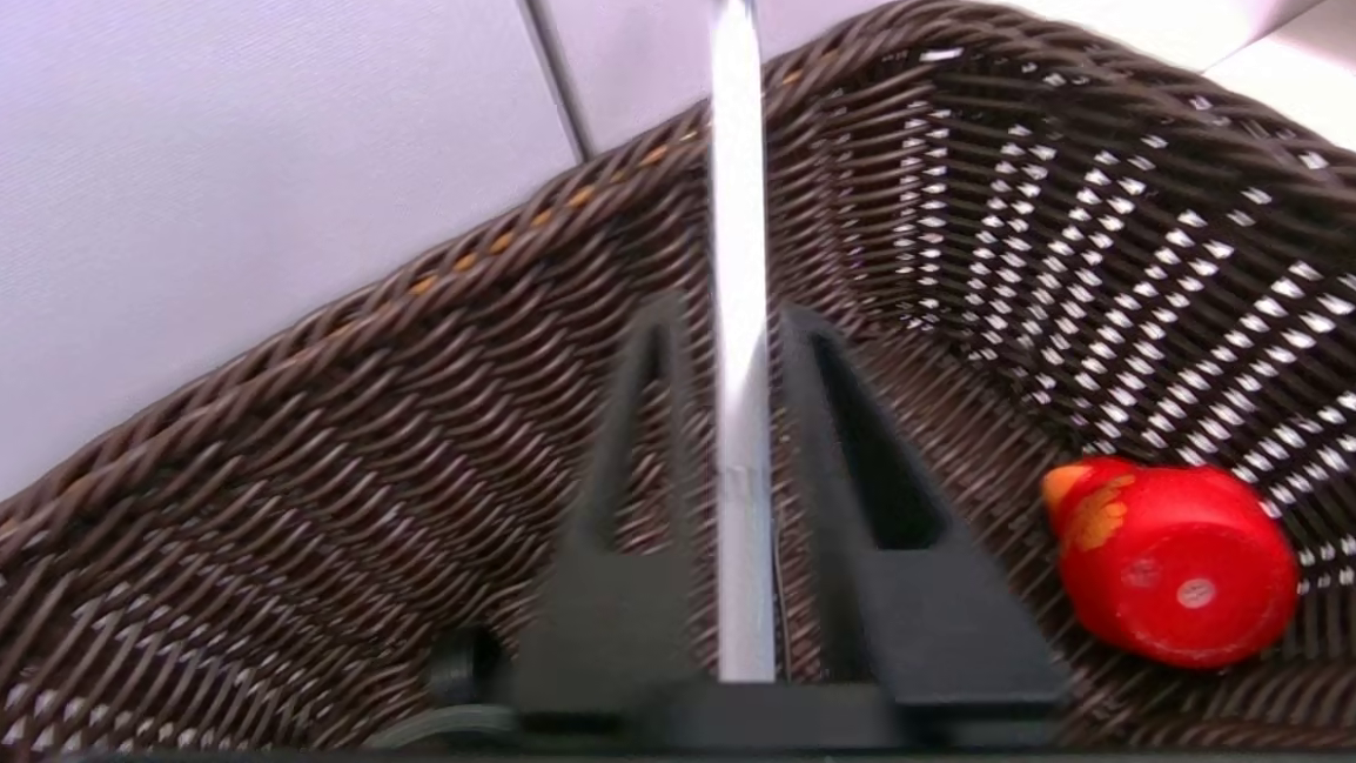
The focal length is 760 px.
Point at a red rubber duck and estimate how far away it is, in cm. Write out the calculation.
Pixel: (1176, 562)
Edges: (1159, 661), (1176, 466)
Size in the image = sqrt((1176 - 1159)**2 + (661 - 466)**2) = 196 px
True size ~ 4.5 cm
Distance from the camera = focal length * true size / size in the image = 760 * 4.5 / 196 = 17.4 cm
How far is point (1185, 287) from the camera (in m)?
0.173
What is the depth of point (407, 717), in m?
0.203
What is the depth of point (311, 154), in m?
0.155
